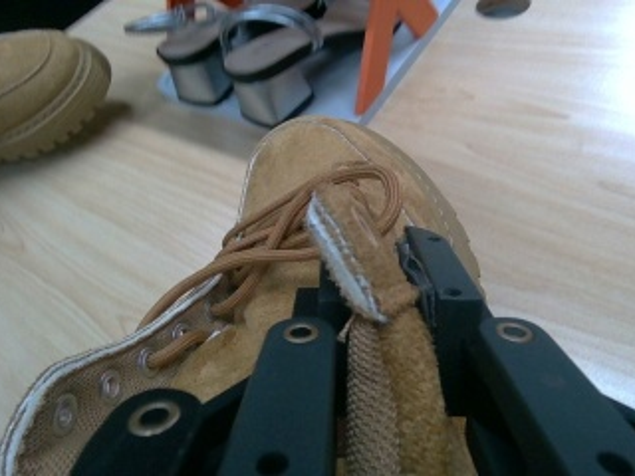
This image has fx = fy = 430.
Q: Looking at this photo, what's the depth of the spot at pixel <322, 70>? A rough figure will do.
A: Around 39 cm.
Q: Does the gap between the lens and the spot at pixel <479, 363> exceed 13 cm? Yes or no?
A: no
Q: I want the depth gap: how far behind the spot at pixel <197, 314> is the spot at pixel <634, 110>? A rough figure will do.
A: The spot at pixel <634, 110> is farther by 11 cm.
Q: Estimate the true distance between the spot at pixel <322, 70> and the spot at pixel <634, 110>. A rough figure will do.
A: ~25 cm
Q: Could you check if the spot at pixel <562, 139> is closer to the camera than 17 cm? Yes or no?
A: no
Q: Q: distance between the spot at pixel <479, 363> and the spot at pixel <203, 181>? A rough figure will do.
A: Around 33 cm, point to point.
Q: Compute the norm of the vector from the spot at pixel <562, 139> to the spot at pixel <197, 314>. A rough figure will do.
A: They're about 27 cm apart.
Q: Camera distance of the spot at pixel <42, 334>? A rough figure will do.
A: That's 32 cm.
